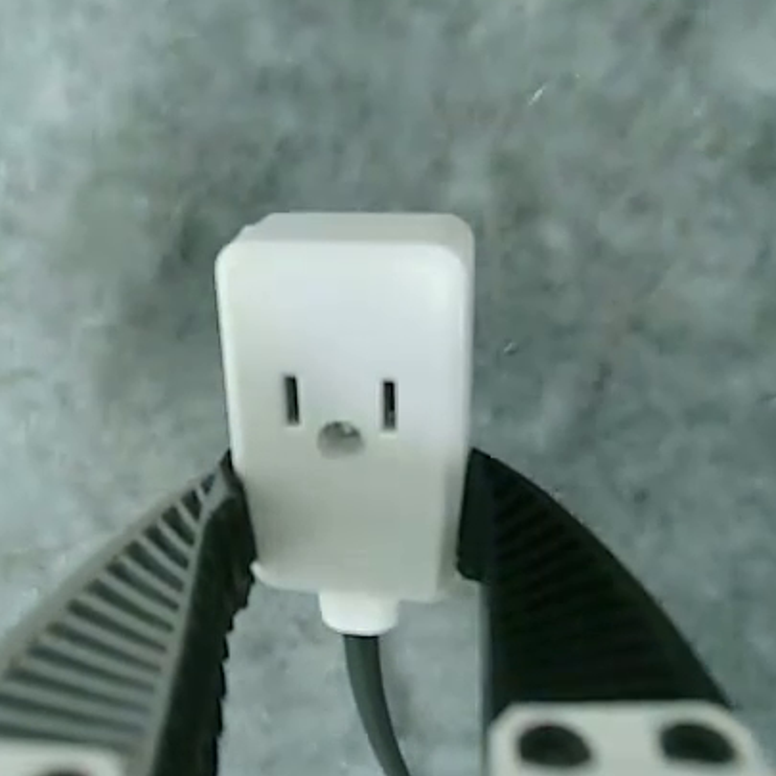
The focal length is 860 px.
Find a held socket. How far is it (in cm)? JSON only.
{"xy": [347, 374], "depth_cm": 11.0}
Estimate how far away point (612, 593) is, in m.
0.095
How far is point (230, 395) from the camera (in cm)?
11.6
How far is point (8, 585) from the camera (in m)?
0.190
